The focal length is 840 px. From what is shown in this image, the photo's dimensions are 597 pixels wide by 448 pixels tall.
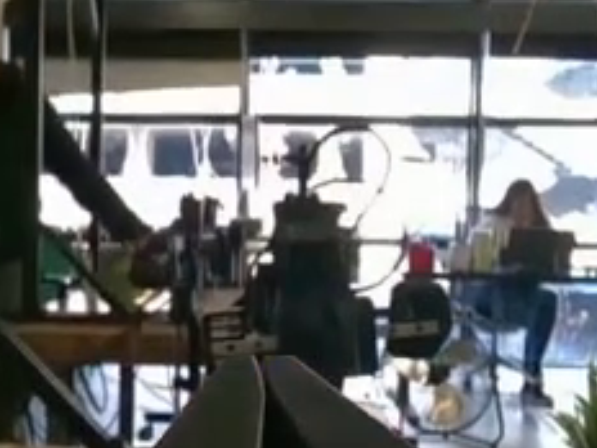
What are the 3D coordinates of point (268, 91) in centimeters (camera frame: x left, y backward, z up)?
(18.2, -478.2, 74.4)

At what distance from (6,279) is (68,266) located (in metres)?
0.173

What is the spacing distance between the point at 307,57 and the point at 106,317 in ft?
10.447

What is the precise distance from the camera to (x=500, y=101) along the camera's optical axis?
15.763ft

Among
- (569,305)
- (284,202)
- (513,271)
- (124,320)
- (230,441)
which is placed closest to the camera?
(230,441)

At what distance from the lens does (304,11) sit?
4.806 m

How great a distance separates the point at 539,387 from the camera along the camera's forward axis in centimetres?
423.0

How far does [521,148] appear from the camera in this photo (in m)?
4.793

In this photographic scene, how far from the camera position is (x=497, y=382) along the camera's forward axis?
4264 mm

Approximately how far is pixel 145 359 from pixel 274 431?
1.739m

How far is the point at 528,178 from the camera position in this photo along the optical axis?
4741 mm

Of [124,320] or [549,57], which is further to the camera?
[549,57]

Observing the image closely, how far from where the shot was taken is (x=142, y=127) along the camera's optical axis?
15.561ft

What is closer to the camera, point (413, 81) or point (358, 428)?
point (358, 428)

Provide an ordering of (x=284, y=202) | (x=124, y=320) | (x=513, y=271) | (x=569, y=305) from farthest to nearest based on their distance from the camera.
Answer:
(x=569, y=305)
(x=513, y=271)
(x=124, y=320)
(x=284, y=202)

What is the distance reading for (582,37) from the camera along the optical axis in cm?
482.7

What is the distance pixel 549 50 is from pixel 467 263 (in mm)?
1344

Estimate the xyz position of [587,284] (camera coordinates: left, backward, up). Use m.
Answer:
(-1.520, -4.645, -0.327)

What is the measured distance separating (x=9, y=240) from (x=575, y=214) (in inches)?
139.60

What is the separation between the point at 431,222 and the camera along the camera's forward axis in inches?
187.57

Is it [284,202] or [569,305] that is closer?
[284,202]

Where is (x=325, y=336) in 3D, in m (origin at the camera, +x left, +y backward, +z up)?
(-0.018, -0.623, -0.083)

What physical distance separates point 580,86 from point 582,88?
0.020m
